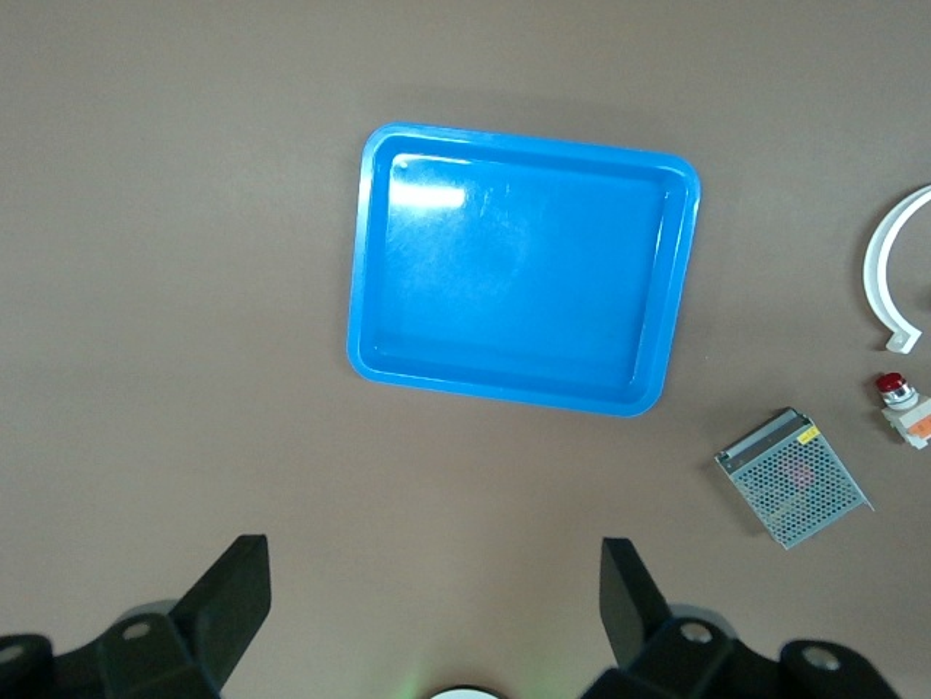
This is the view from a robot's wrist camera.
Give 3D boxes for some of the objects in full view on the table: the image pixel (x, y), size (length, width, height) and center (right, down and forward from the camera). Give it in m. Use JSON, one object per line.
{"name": "metal power supply", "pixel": [787, 474], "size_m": [0.126, 0.101, 0.039], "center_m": [0.347, 0.138, 0.601]}
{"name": "blue plastic tray", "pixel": [525, 270], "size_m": [0.330, 0.262, 0.030], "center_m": [0.053, -0.079, 0.585]}

